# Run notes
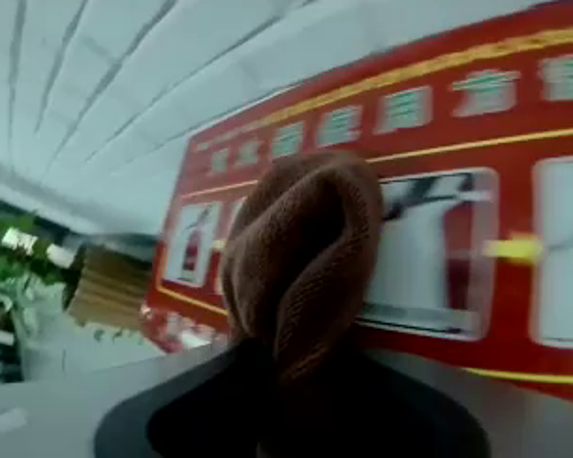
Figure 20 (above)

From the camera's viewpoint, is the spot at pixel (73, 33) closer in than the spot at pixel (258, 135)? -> no
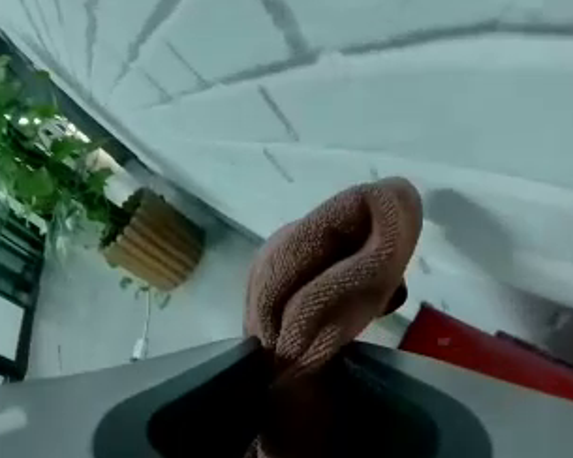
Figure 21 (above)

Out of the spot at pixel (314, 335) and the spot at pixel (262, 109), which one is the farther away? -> the spot at pixel (262, 109)
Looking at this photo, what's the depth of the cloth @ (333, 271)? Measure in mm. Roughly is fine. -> 97 millimetres
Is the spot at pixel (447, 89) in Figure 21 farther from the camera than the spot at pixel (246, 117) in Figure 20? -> no
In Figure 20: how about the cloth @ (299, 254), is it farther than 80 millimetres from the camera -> yes
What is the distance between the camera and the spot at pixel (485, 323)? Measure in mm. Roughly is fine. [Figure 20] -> 74 millimetres
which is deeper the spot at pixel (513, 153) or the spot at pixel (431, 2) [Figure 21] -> the spot at pixel (513, 153)
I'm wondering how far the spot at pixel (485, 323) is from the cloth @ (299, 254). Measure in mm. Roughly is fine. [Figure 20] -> 65 millimetres
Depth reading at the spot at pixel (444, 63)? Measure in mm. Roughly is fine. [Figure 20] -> 102 millimetres
